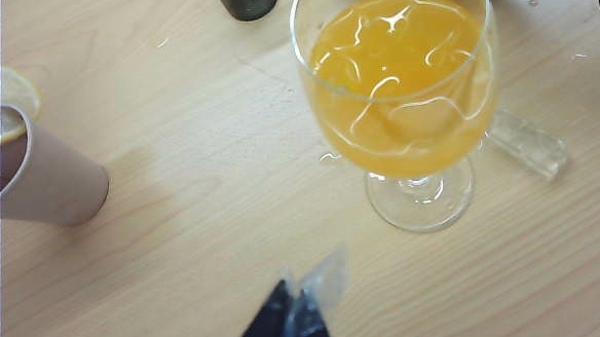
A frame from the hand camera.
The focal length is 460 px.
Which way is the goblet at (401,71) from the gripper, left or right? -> From what I can see, right.
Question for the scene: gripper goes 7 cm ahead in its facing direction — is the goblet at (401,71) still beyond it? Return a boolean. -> True
